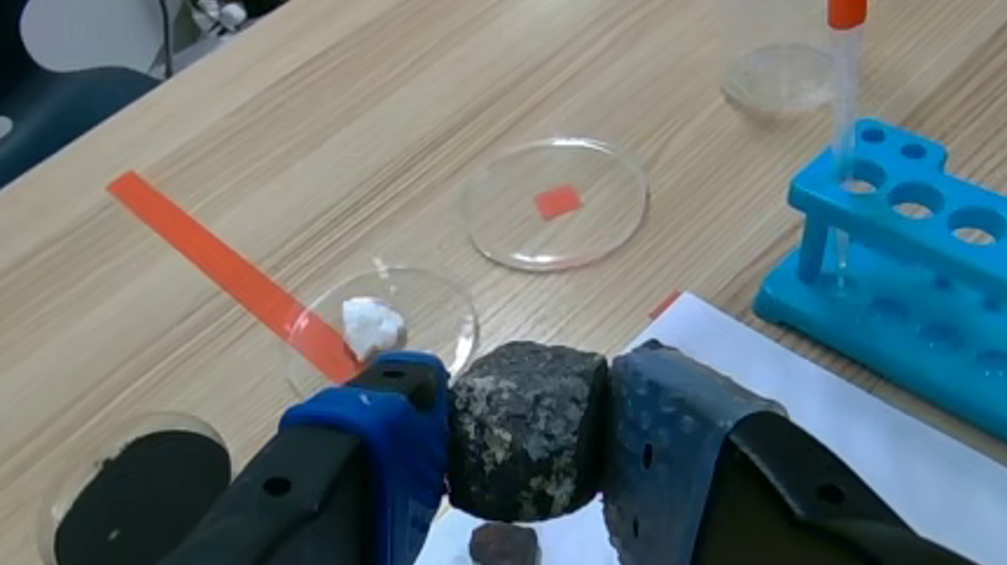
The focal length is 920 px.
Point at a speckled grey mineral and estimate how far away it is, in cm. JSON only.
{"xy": [531, 400], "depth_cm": 13.6}
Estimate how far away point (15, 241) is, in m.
0.540
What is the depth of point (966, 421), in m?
0.347
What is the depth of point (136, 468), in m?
0.411
